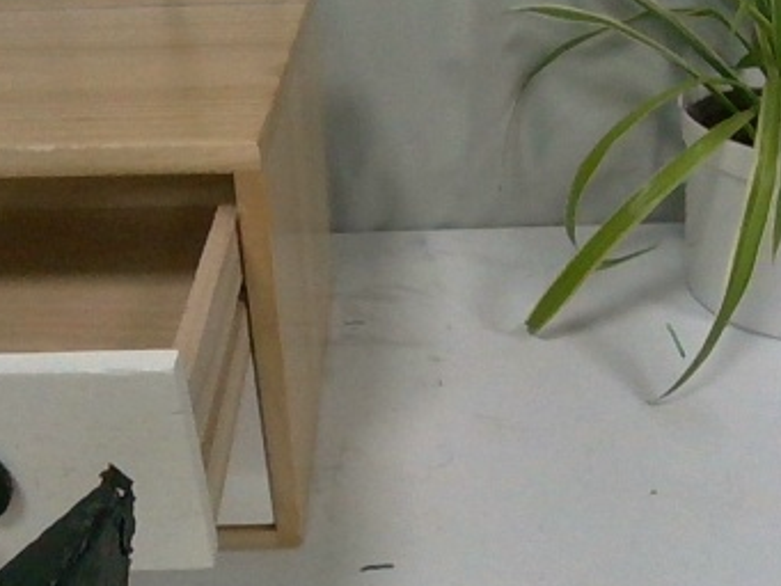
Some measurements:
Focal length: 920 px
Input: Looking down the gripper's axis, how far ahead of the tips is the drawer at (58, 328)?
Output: 0.237 metres
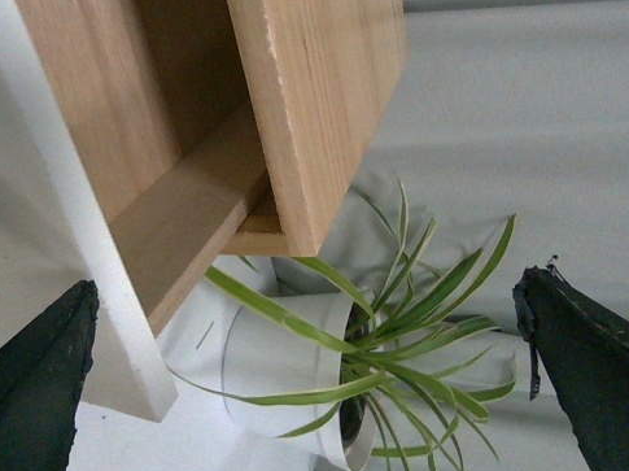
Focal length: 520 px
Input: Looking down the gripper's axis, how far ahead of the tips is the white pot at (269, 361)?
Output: 0.255 metres
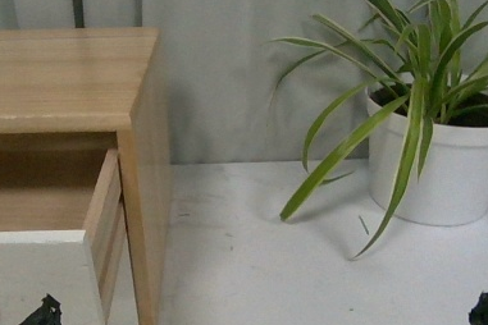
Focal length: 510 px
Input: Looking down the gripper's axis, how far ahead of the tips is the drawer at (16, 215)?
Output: 0.241 metres
